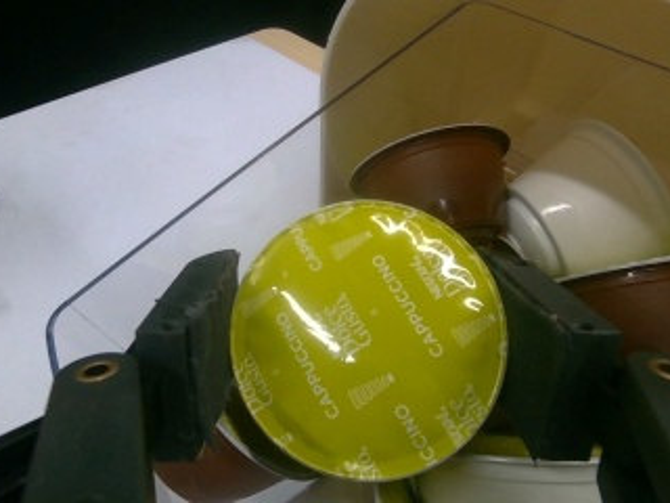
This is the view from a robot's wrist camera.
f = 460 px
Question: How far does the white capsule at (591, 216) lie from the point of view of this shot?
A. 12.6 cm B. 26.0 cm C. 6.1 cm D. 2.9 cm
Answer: A

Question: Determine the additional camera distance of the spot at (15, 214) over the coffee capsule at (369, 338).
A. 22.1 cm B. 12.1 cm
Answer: A

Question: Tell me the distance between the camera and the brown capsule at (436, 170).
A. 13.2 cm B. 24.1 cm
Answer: A

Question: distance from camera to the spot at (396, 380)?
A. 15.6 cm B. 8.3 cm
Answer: B

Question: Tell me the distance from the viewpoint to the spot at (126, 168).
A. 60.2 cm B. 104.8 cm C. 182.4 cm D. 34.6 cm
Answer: D

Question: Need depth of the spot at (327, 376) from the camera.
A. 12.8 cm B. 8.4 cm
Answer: B

